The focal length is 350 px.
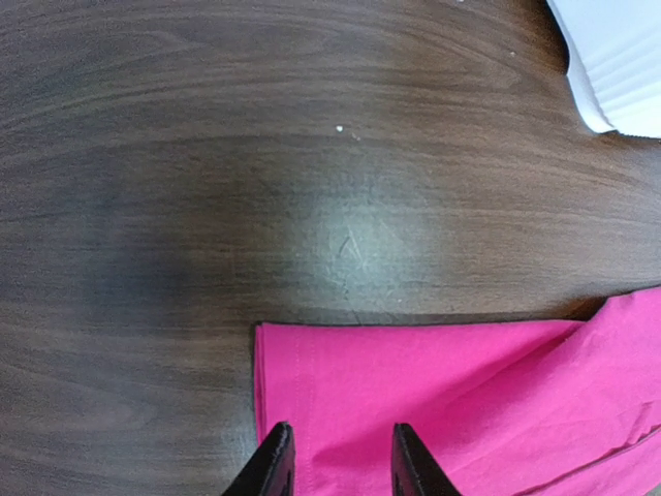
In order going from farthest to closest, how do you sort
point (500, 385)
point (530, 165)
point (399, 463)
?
1. point (530, 165)
2. point (500, 385)
3. point (399, 463)

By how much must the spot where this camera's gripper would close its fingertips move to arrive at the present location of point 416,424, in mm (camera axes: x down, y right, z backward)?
(32, 39, -69)

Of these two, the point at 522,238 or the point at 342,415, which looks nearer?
the point at 342,415

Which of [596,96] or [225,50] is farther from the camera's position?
[596,96]

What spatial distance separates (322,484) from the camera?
14.9 centimetres

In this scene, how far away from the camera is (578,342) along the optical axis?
0.177 m

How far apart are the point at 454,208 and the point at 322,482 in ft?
0.518

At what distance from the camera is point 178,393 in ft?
0.483

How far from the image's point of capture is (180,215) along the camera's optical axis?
14.9 cm

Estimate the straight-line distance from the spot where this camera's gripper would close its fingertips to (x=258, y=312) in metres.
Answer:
0.079

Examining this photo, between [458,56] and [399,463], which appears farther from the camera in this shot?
[458,56]

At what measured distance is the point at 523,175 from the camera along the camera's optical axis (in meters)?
0.188

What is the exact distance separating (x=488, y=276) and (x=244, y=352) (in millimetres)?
134

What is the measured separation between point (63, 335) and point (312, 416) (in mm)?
133

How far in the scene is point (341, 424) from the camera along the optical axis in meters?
0.157

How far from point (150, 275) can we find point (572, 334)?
241 millimetres

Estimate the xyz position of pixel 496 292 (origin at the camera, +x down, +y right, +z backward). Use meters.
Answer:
(0.019, 0.089, -0.182)

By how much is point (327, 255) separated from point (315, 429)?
0.085m

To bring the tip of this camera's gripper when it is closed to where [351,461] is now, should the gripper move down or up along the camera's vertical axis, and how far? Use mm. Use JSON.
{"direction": "down", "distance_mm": 48}

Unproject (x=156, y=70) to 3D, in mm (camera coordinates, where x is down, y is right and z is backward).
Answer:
(-98, -95, -146)

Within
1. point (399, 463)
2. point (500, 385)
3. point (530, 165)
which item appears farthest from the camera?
point (530, 165)

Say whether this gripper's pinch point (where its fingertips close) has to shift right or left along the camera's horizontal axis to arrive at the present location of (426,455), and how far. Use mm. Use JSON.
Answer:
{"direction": "right", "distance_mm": 20}

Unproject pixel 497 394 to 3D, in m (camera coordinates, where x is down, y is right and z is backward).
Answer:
(0.073, 0.086, -0.165)

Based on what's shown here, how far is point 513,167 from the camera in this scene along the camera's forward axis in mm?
187

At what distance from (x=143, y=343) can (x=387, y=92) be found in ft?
0.584

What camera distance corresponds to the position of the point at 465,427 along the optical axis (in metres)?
0.156

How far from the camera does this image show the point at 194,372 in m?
0.149
